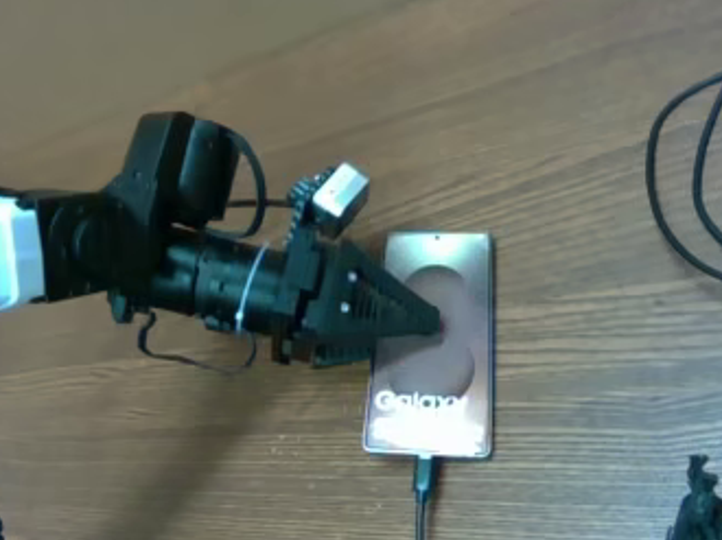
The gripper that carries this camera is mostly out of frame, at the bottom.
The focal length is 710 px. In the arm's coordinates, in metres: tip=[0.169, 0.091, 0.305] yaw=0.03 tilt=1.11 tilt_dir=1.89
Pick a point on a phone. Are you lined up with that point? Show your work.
Phone: pixel (429, 412)
Spot straight below the gripper: below the image
Offset right in the image ≈ -0.110 m
Offset up in the image ≈ 0.158 m
Image right, in the arm's axes = (cos(yaw), sin(yaw)) = (cos(0.03), sin(0.03)) = (1.000, 0.030)
Image up, in the arm's axes = (-sin(yaw), cos(yaw)) = (-0.030, 1.000)
Move = offset right * image right + offset up * image up = -0.110 * (1.000, 0.030) + 0.158 * (-0.030, 1.000) = (-0.115, 0.155) m
Target = tip + move = (0.169, 0.091) + (-0.115, 0.155) = (0.054, 0.246) m
Length of the move = sqrt((-0.115)^2 + 0.155^2) = 0.193 m
Lined up (within 0.02 m)? 0.193 >= 0.02, so no
